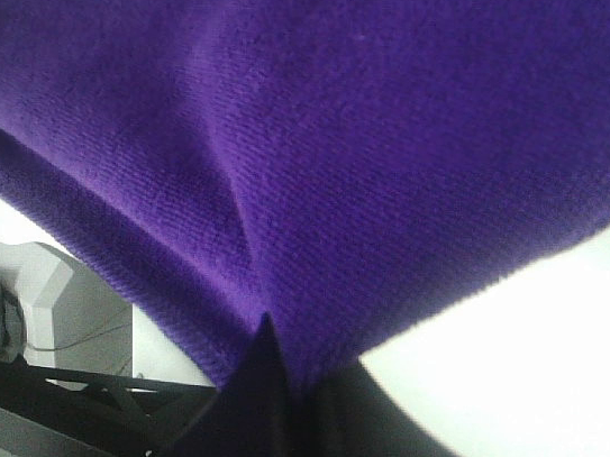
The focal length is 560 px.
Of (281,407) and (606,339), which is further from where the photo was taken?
(606,339)

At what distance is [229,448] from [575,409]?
0.166 m

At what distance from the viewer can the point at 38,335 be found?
1.352 meters

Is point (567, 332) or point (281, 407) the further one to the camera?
point (567, 332)

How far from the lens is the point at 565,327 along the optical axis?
0.187 m

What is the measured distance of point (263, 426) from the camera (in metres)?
0.076

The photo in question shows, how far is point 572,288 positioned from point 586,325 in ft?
0.042

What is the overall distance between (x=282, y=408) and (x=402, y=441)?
0.018m

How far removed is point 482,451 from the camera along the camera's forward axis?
22.5 cm

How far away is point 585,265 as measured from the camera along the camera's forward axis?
178mm

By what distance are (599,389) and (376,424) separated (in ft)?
0.476

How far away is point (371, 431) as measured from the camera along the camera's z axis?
75 mm

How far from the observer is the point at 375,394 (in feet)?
0.280

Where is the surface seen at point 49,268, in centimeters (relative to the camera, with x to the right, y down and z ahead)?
(-60.1, 9.5, 132.5)

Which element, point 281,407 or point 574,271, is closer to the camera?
point 281,407

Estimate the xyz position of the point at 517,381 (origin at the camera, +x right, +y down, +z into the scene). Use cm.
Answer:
(7.5, 5.4, 20.5)

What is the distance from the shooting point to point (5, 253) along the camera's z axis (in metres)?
1.355
